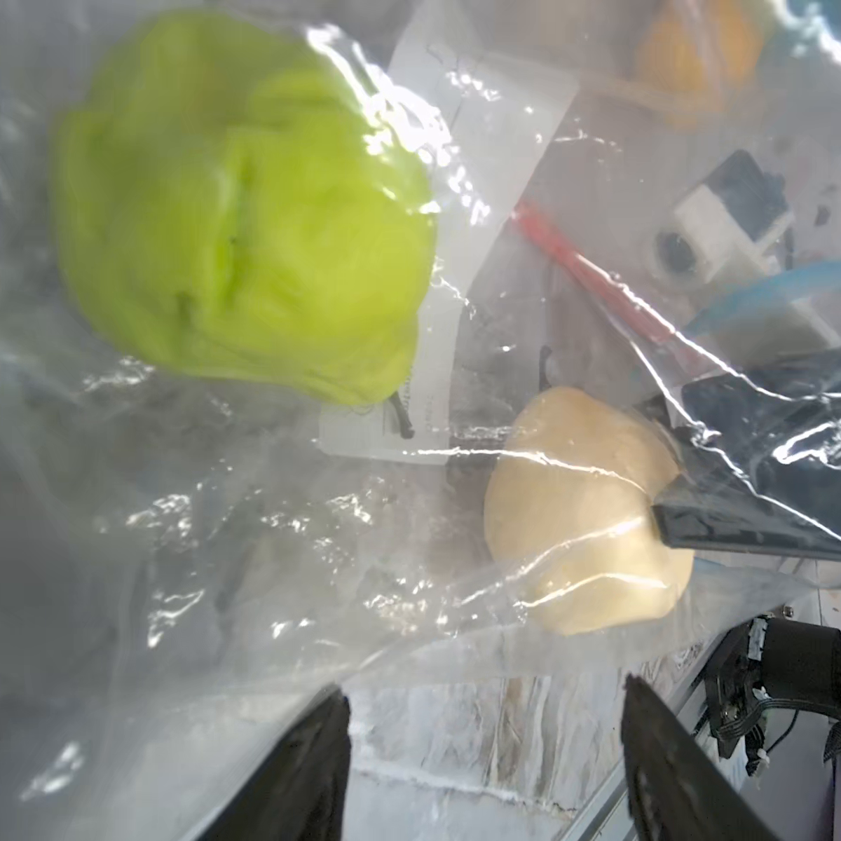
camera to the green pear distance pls The estimated depth of the green pear from the camera is 76 mm.
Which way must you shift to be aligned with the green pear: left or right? Measured against the claw, the green pear lies left.
